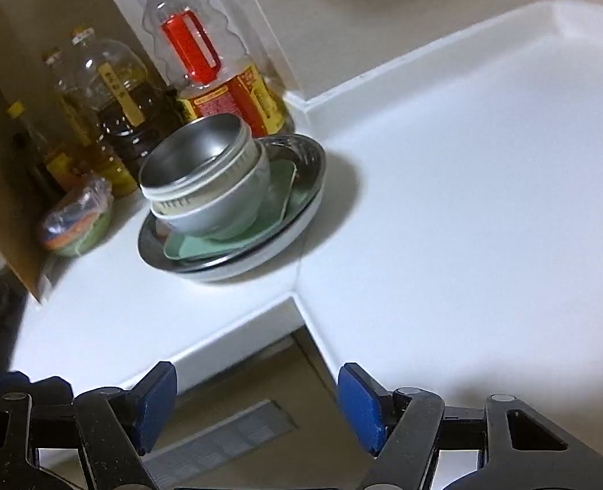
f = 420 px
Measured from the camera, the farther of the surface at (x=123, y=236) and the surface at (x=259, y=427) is the surface at (x=123, y=236).
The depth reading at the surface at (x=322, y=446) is 22.0 inches.
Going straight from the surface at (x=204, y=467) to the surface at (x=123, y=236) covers 13.6 inches.
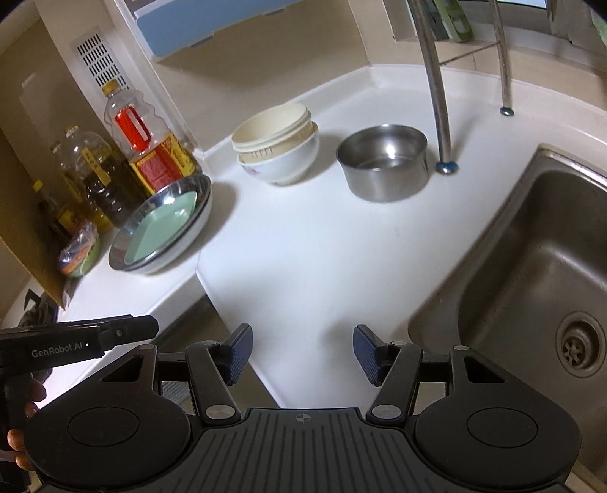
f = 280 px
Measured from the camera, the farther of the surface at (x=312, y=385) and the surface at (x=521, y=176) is the surface at (x=521, y=176).
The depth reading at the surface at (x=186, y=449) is 1.7 inches.
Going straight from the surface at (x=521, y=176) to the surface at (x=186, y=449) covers 15.8 inches.
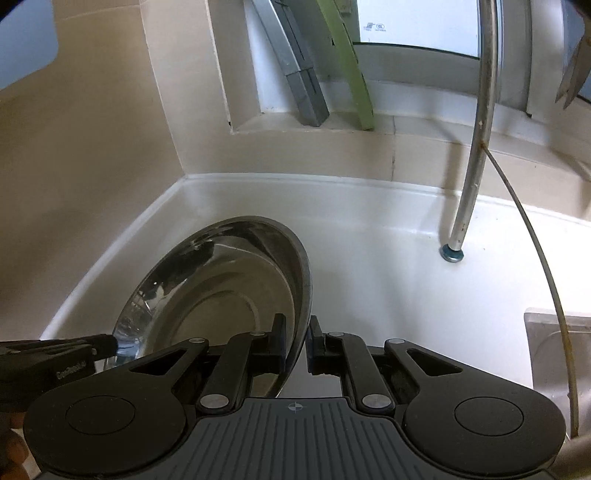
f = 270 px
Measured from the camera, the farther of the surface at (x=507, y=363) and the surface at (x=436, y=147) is the surface at (x=436, y=147).
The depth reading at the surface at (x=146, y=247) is 12.5 inches.
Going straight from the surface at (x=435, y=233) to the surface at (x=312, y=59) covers 10.5 inches.
